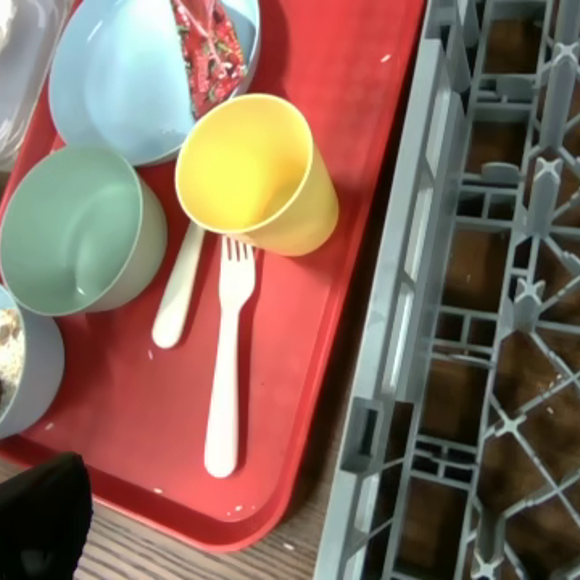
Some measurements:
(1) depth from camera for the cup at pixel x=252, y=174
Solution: 314 mm
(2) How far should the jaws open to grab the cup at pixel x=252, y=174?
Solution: 87 mm
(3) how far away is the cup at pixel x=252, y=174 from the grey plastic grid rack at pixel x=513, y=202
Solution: 152 mm
